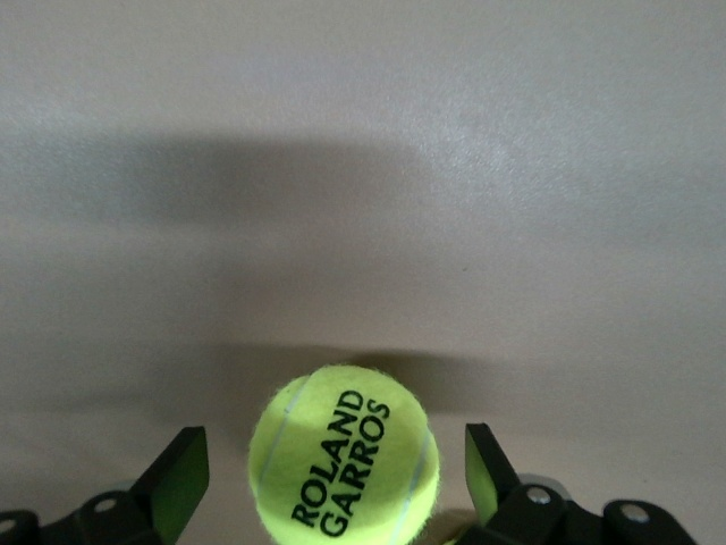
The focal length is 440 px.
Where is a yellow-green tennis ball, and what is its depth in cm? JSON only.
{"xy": [344, 468], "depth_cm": 12.9}
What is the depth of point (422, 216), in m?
0.172
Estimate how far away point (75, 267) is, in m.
0.174
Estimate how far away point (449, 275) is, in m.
0.178
